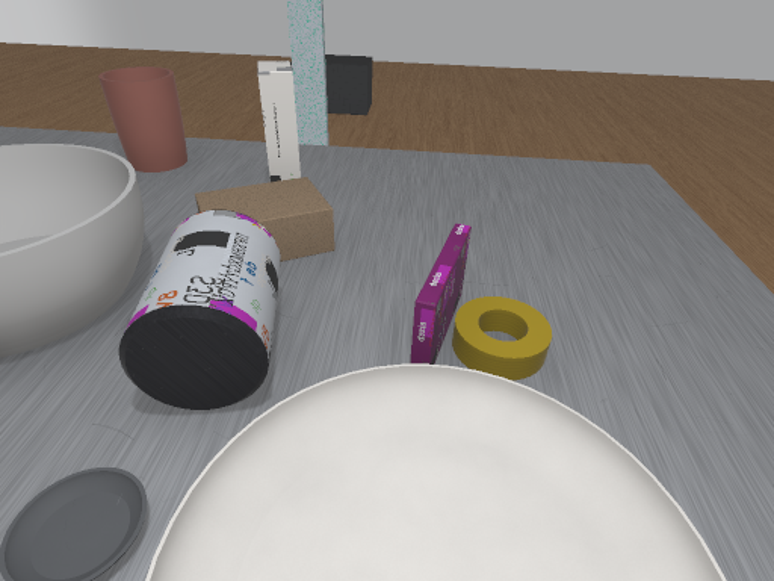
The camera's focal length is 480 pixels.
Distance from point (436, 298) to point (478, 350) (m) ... 0.052 m
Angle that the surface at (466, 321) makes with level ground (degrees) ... 0 degrees
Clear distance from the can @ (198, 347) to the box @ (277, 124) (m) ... 0.126 m
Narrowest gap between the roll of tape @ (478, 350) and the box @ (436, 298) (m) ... 0.005 m
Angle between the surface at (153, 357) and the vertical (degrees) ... 0 degrees
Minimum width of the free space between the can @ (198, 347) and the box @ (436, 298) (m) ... 0.079 m
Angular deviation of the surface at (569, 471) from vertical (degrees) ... 60 degrees
